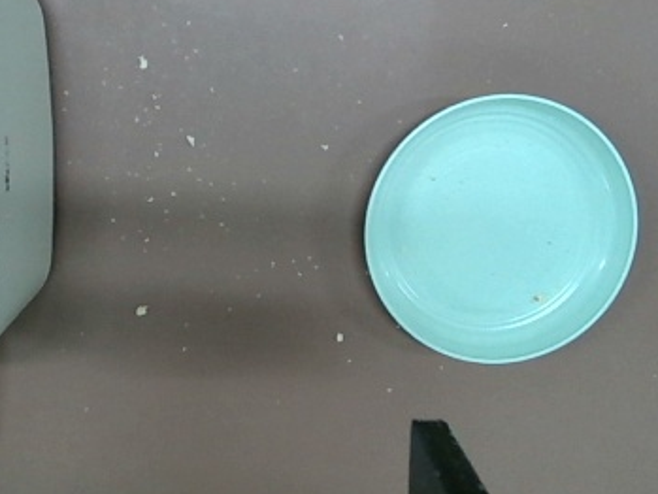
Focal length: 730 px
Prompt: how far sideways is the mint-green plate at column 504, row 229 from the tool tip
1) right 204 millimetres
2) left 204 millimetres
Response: 1

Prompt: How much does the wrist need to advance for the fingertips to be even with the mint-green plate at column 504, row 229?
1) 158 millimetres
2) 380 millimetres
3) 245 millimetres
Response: 2

